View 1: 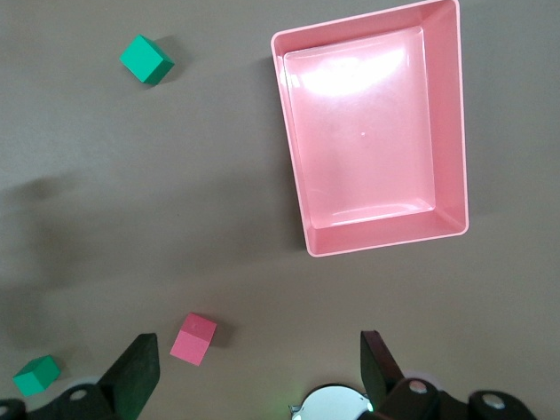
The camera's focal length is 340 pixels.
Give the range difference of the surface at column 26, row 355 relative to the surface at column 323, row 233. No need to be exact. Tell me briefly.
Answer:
About 13 centimeters further away.
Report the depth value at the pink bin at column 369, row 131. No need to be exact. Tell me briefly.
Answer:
Roughly 57 centimeters.
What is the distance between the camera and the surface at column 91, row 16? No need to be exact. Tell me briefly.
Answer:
54 centimeters or so.
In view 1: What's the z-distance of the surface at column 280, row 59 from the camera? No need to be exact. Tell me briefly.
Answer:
I'd say 53 centimeters.
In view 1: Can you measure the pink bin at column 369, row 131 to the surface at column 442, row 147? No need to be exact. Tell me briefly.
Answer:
I'd say 12 centimeters.
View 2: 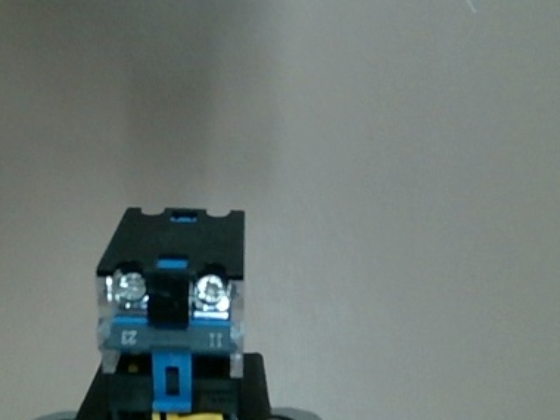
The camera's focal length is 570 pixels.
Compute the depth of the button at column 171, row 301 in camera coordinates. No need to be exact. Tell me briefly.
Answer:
The button at column 171, row 301 sits about 13 centimeters away.
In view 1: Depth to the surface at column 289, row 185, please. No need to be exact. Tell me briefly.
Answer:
I'd say 60 centimeters.
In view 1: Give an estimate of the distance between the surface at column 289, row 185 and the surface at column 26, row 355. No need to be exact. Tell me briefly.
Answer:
Best guess: 68 centimeters.
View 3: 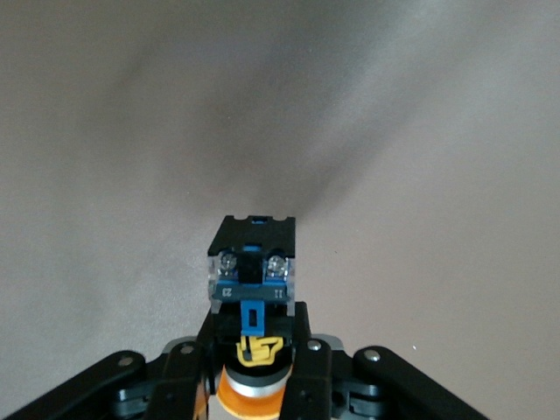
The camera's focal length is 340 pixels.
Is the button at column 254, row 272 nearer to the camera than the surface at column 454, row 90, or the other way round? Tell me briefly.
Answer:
The button at column 254, row 272 is in front.
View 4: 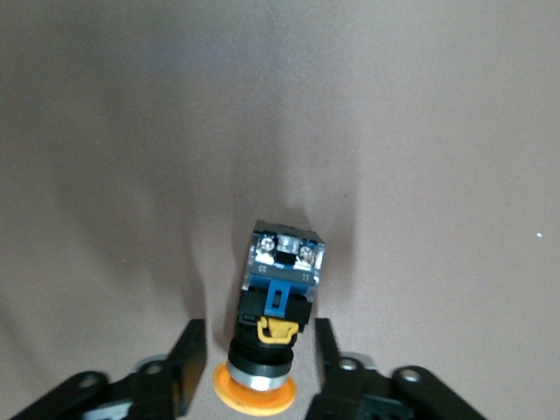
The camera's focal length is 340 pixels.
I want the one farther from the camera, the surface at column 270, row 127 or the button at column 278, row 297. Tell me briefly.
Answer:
The surface at column 270, row 127, it's more distant.
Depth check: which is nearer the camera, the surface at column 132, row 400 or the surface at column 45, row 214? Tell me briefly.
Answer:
Closer: the surface at column 132, row 400
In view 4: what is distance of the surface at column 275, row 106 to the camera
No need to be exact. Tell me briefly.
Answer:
15 centimeters.
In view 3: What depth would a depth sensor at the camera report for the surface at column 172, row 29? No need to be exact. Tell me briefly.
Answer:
Depth: 21 centimeters.
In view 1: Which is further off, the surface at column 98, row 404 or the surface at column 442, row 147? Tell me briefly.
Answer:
My answer is the surface at column 442, row 147.
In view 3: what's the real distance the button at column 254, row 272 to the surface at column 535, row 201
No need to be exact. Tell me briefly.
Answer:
Straight line: 25 centimeters.
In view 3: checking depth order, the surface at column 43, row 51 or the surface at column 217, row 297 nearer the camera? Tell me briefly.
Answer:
The surface at column 217, row 297, by the look of it.
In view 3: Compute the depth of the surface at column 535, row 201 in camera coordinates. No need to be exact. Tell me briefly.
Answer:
It's 26 centimeters away.
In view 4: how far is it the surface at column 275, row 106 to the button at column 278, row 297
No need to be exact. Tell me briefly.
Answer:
Best guess: 8 centimeters.
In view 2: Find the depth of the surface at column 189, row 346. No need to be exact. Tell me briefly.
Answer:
It's roughly 12 centimeters from the lens.
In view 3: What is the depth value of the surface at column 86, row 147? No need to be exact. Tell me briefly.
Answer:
It's 21 centimeters away.
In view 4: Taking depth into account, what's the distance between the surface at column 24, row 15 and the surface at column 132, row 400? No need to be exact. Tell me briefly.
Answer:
They're about 16 centimeters apart.
